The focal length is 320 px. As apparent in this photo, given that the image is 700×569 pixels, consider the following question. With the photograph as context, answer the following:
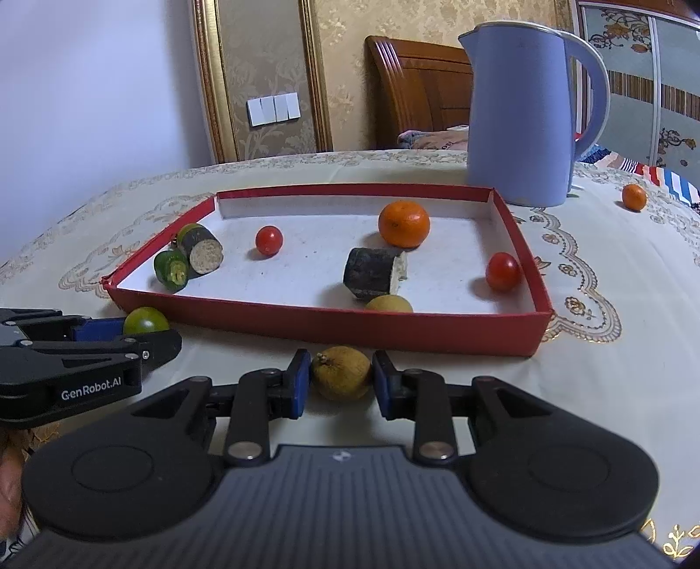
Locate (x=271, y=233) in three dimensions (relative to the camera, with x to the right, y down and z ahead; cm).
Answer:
(-6.2, -3.9, 28.6)

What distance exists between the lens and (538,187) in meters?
0.34

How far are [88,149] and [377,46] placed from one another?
1090 mm

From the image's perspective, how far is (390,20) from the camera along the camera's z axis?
1.05 meters

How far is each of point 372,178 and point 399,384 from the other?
0.41 metres

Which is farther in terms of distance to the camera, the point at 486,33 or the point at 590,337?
the point at 486,33

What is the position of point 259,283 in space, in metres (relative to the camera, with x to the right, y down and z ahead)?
(-0.065, 0.006, 0.257)

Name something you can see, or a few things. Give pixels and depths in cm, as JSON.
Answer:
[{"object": "brownish-yellow longan", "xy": [341, 372], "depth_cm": 13.1}]

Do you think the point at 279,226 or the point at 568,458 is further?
the point at 279,226

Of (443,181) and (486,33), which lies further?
(443,181)

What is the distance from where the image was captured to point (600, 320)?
0.577 ft

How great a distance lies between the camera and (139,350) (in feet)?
0.51

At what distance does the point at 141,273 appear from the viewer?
0.877 feet

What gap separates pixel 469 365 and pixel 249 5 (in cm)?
115.0

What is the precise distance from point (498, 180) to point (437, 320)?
0.29 meters

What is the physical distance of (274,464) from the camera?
53 mm

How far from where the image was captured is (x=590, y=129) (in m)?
0.31

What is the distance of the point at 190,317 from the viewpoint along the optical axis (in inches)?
8.31
